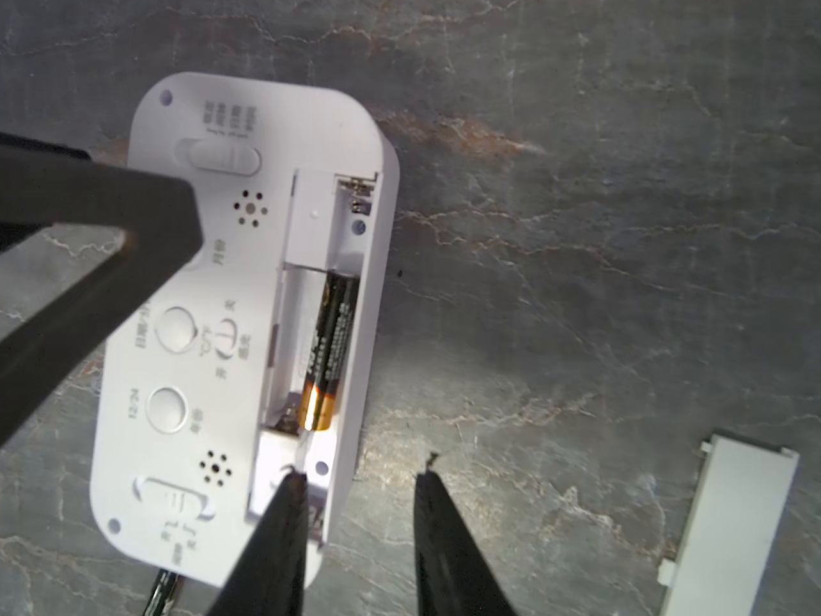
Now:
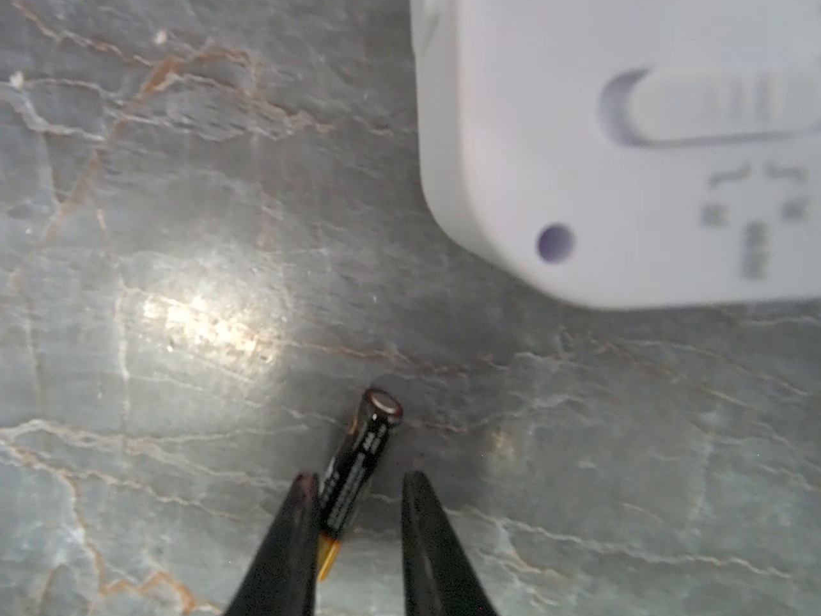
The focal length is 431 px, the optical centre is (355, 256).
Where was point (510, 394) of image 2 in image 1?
hidden
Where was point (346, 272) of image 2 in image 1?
hidden
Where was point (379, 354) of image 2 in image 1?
hidden
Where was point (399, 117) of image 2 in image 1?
hidden
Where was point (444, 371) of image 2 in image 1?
hidden
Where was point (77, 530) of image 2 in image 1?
[29, 604]
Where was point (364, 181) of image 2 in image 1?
hidden
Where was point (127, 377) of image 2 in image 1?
[61, 521]
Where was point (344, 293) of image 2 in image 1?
hidden
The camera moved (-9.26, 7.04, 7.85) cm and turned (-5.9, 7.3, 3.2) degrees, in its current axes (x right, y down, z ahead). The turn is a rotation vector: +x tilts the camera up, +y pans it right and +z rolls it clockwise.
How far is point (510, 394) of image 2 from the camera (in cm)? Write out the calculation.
Match in image 1: hidden, so can't triangulate
Depth ≈ 10.1 cm
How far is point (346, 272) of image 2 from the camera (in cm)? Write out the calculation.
Match in image 1: hidden, so can't triangulate
Depth ≈ 9.8 cm
